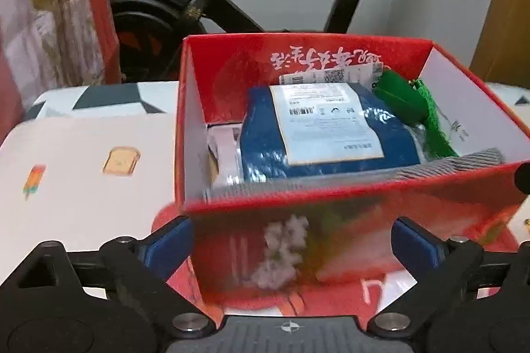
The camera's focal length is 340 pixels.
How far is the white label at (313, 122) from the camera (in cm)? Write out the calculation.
Physical span ≈ 8.9 cm
Edges: (278, 126), (365, 118)
Span in pixels = sqrt((365 - 278)^2 + (126 - 118)^2) = 87 px
Distance from the camera = focal length * physical span / span in pixels = 340 * 8.9 / 87 = 34.8 cm
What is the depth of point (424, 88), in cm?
40.2
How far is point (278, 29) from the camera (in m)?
1.179
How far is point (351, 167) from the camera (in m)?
0.294
